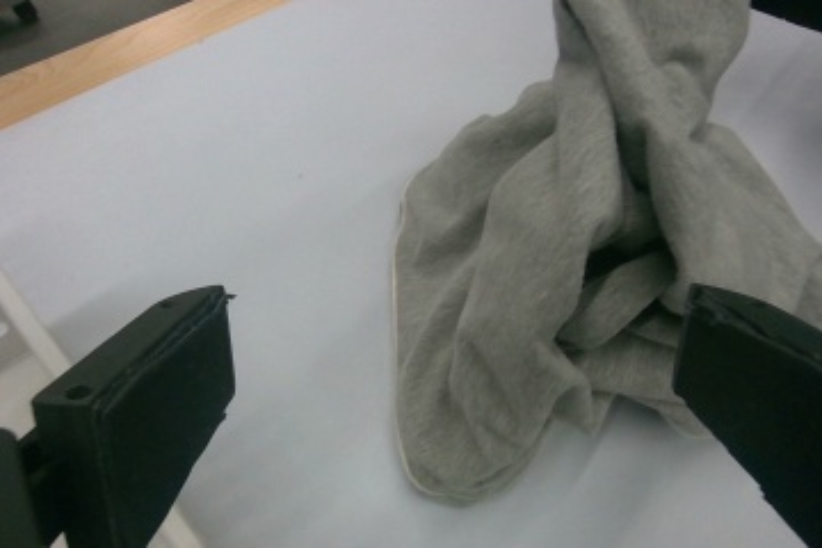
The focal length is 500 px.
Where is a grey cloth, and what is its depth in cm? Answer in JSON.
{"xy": [594, 199], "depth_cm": 13.7}
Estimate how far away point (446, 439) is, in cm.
20.5
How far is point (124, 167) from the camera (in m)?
0.314
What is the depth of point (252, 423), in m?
0.225
